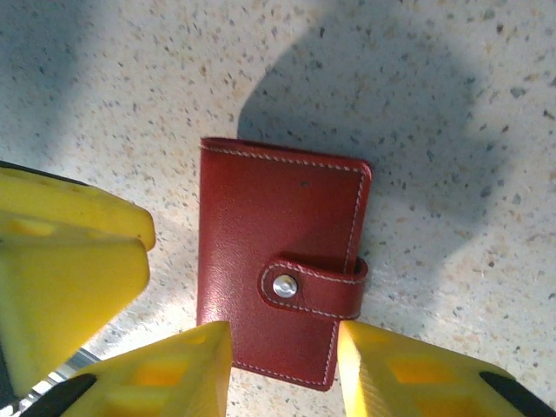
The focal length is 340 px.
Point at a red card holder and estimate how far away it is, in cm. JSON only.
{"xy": [282, 273], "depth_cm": 13.6}
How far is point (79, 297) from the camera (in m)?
0.080
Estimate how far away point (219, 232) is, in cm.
14.4
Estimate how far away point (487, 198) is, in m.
0.122
